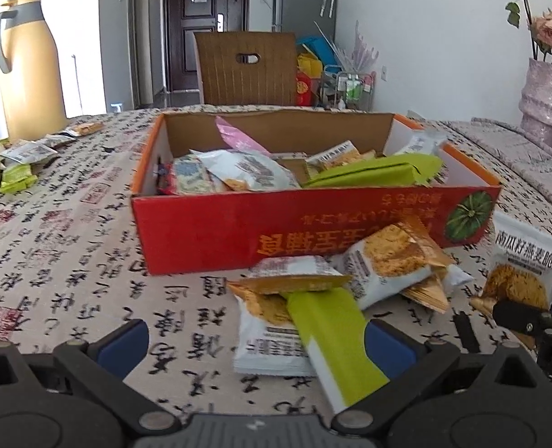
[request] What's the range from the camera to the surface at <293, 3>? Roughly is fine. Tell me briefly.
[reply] I'd estimate 2532 mm.
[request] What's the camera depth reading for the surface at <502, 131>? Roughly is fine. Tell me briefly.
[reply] 688 mm.
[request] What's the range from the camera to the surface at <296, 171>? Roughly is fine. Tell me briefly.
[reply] I'd say 414 mm.
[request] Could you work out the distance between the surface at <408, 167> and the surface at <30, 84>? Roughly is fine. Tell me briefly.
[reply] The distance is about 643 mm.
